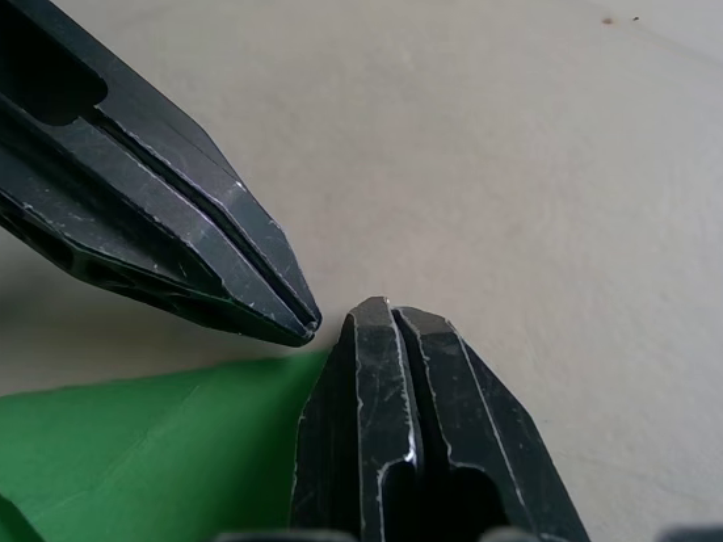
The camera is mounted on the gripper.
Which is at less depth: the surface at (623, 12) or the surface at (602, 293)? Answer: surface at (602, 293)
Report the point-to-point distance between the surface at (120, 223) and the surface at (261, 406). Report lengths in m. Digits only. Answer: 0.041
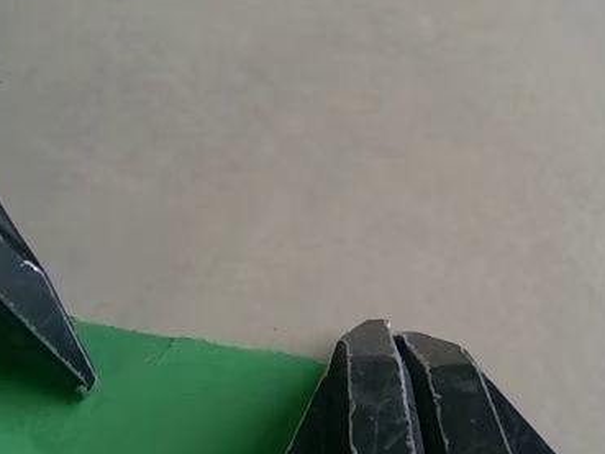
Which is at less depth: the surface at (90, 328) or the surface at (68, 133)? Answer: surface at (90, 328)
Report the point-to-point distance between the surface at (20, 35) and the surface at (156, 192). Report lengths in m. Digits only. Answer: 0.062
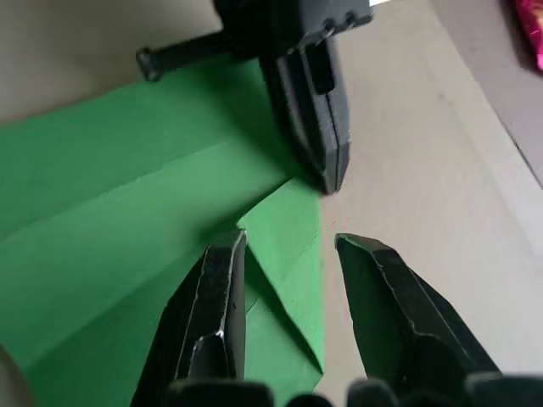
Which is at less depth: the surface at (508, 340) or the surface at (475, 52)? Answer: surface at (508, 340)
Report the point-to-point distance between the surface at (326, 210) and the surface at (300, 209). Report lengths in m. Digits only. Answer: 0.014
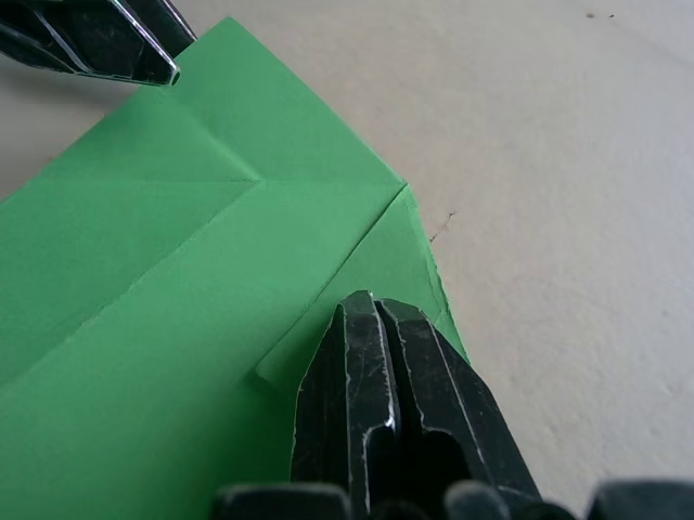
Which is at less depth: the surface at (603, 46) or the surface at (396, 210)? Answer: surface at (396, 210)
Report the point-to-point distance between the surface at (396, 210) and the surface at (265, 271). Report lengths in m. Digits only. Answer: 0.039
